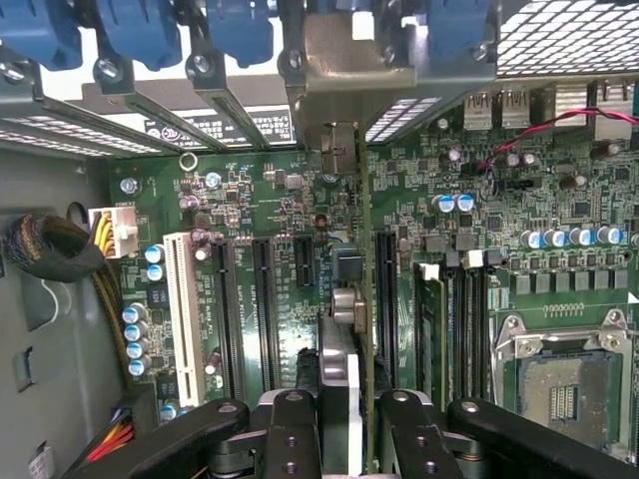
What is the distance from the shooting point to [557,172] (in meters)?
0.199

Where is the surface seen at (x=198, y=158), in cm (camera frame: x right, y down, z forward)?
(-6.0, -4.2, 19.4)

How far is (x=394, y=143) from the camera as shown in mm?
195

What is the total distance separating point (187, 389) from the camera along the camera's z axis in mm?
194

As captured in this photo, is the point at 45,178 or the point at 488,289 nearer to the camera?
the point at 45,178

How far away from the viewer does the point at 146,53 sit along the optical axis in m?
0.077

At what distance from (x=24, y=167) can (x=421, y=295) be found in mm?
179

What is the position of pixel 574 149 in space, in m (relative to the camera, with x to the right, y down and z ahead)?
(0.130, -0.048, 0.197)

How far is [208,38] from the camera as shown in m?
0.082

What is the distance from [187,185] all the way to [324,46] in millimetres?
129

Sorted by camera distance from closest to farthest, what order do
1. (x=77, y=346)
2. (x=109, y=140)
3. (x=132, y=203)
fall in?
(x=109, y=140)
(x=77, y=346)
(x=132, y=203)

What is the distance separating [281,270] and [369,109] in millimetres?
111

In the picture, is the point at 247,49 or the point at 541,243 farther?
the point at 541,243

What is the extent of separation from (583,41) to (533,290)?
124mm

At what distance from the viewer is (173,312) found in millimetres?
189

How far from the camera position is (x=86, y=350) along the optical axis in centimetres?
18.0

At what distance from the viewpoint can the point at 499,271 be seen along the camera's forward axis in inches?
8.04

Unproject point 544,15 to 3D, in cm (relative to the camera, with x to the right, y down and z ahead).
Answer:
(5.9, -6.0, 10.2)

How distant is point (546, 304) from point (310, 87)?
0.600 feet

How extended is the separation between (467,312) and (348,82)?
15.4 cm

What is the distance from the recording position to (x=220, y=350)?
0.204m

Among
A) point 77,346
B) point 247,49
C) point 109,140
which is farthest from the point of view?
point 77,346
